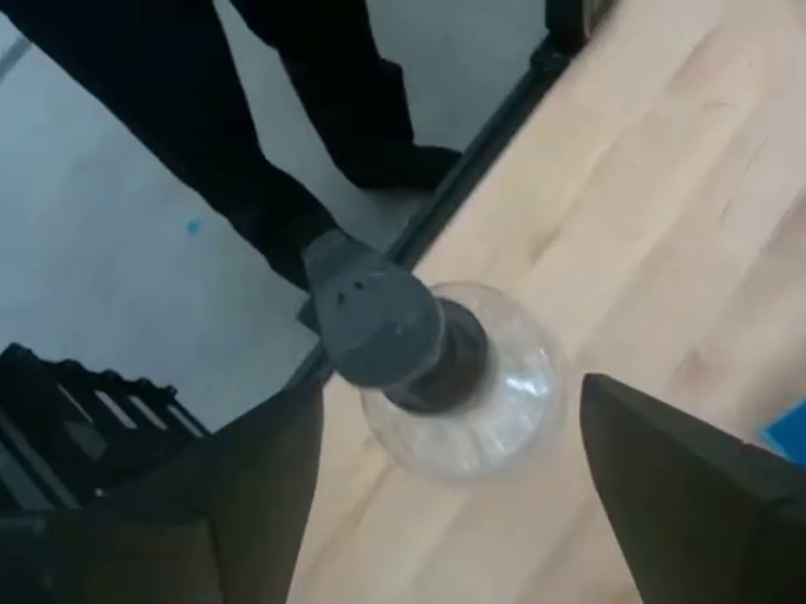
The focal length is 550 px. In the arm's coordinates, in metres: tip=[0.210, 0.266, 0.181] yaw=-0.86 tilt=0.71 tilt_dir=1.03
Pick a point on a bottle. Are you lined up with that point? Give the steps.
Bottle: pixel (450, 378)
Spot straight below the gripper: (486, 422)
Gap right in the image: about -0.004 m
Gap up in the image: about 0.007 m
Image right, in the arm's axes = (cos(yaw), sin(yaw)) = (cos(-0.86), sin(-0.86)) = (0.652, -0.758)
Image up, in the arm's axes = (-sin(yaw), cos(yaw)) = (0.758, 0.652)
Move = gap right * image right + gap up * image up = -0.004 * (0.652, -0.758) + 0.007 * (0.758, 0.652) = (0.003, 0.008) m
Target = tip + move = (0.210, 0.266) + (0.003, 0.008) = (0.213, 0.274) m
Length of the move = sqrt(0.003^2 + 0.008^2) = 0.009 m
Lined up (within 0.02 m)? 0.009 < 0.02, so yes
